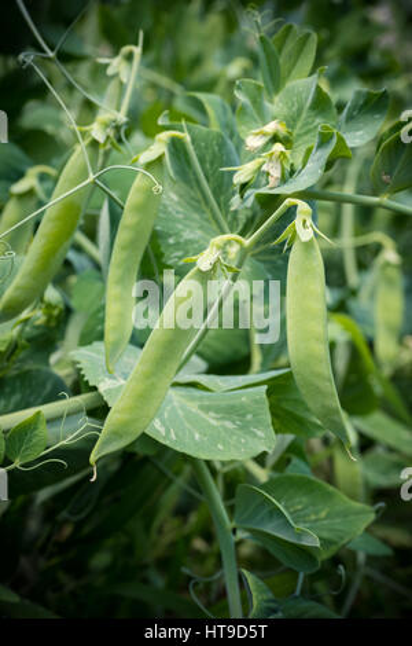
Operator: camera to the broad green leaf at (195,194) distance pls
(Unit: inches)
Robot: Approximately 14.5 in
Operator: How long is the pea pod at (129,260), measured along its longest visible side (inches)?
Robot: Approximately 2.9 in
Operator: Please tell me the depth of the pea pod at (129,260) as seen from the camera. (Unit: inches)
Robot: Approximately 12.6 in
